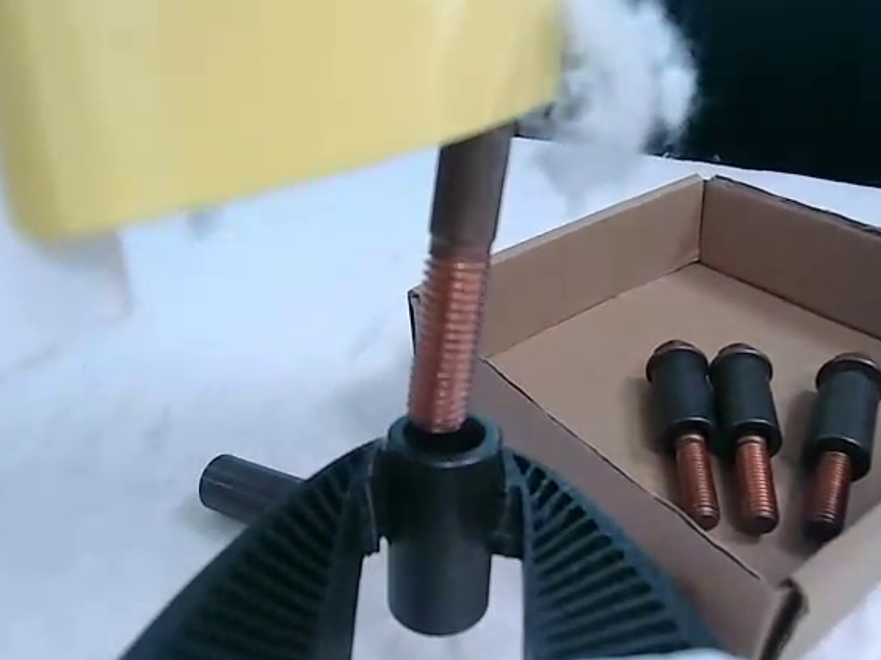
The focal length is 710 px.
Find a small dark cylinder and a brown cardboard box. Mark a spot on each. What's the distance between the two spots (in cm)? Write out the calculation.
Small dark cylinder: at (439, 486), depth ≈ 11.1 cm
Brown cardboard box: at (715, 262), depth ≈ 31.2 cm
Offset across the image ≈ 13.1 cm
Depth offset = 31.2 − 11.1 = 20.1 cm
Straight-line distance = √(offset across the image² + depth offset²) = √(13.1² + 20.1²) = 24.0 cm
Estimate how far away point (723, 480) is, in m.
0.23
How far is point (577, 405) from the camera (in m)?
0.27
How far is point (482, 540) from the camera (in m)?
0.12
